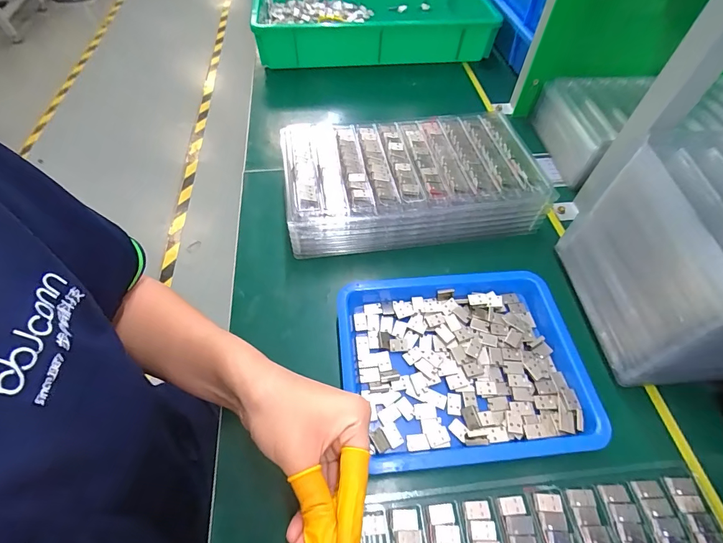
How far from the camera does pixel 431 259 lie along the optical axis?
44.5 centimetres

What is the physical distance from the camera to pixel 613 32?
1.777ft

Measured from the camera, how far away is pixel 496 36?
0.68 m

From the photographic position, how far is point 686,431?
33.1cm

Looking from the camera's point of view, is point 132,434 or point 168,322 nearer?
point 132,434

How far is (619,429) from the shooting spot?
0.33 meters

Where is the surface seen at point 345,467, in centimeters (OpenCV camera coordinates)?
(-0.9, 11.7, 22.0)

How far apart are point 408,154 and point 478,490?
35.1cm

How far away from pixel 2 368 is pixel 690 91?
1.807ft

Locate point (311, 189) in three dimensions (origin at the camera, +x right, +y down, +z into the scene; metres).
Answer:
(-0.055, -0.089, 0.403)

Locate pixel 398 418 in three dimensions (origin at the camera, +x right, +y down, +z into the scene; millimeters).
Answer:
(32, 128, 321)

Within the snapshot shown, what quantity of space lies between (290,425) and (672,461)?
0.32 metres

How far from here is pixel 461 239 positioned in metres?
0.44

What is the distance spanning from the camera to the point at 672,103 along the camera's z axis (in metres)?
0.36

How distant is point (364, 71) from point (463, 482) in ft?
2.22

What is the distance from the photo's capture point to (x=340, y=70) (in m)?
0.68

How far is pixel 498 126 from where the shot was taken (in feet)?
1.56

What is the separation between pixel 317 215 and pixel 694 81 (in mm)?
373

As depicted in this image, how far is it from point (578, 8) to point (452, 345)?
1.666ft

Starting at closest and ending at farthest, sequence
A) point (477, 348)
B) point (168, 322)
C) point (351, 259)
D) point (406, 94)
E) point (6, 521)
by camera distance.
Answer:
point (6, 521), point (168, 322), point (477, 348), point (351, 259), point (406, 94)

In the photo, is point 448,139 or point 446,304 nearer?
point 446,304

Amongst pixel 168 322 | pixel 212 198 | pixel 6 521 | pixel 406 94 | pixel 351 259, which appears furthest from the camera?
pixel 212 198
